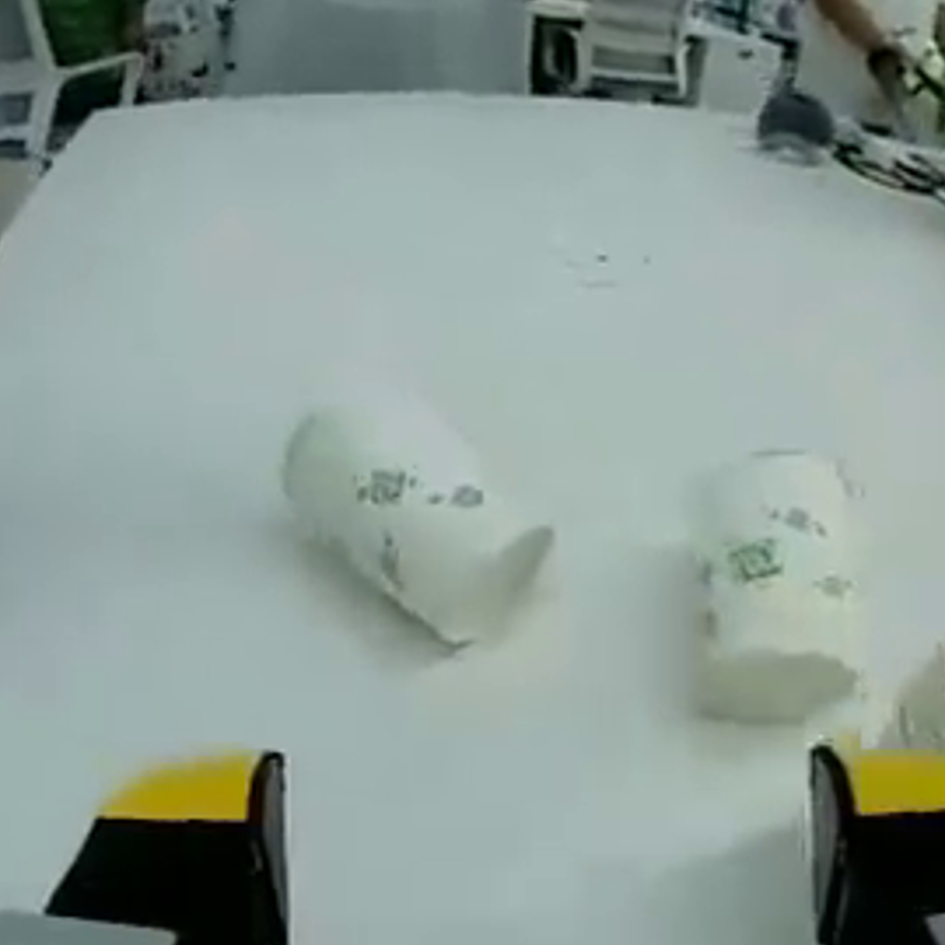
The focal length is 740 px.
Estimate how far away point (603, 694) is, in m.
0.256
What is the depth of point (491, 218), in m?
0.601
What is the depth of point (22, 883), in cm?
15.3
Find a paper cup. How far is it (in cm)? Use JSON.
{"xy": [379, 481], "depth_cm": 24.9}
